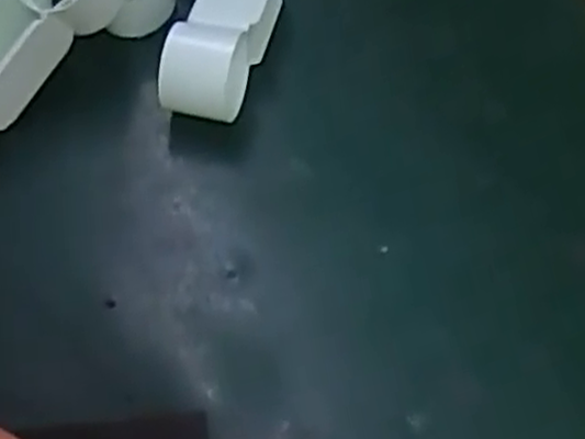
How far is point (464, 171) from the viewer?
37.8cm

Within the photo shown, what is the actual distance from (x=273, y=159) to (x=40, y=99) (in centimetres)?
11.2

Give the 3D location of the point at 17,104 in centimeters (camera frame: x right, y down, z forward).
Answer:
(-12.5, -5.2, 38.0)

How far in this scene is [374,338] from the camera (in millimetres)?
344

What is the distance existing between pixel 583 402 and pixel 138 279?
17.4 centimetres

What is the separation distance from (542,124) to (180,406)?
0.197 metres

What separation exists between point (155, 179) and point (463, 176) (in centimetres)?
13.2

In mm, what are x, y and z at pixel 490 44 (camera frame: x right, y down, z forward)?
(89, -79, 397)

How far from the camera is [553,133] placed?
0.386 metres

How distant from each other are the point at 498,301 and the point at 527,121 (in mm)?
86

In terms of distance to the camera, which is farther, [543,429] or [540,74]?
[540,74]

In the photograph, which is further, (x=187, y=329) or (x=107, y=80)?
(x=107, y=80)

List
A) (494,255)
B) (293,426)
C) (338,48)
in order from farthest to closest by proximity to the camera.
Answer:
(338,48) → (494,255) → (293,426)

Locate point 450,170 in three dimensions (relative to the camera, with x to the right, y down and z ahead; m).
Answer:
(0.067, -0.021, 0.378)

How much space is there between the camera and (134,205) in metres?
0.370

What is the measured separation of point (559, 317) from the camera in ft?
1.146

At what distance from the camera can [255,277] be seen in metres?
0.356

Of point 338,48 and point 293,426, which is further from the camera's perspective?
point 338,48

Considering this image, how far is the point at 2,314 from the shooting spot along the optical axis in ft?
1.121

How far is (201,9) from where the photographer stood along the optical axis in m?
0.391

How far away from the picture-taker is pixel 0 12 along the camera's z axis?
0.365m

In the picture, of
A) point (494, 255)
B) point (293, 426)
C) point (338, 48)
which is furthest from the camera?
point (338, 48)

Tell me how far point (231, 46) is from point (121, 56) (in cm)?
6.9
